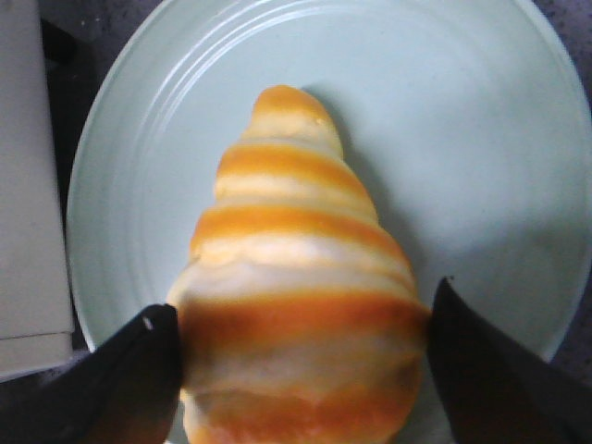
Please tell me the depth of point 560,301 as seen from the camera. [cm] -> 12.4
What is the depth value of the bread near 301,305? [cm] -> 10.9
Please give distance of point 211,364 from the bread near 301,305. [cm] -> 2.6
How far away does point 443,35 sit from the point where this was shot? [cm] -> 16.0
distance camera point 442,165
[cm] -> 16.1
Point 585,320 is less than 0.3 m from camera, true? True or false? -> True.
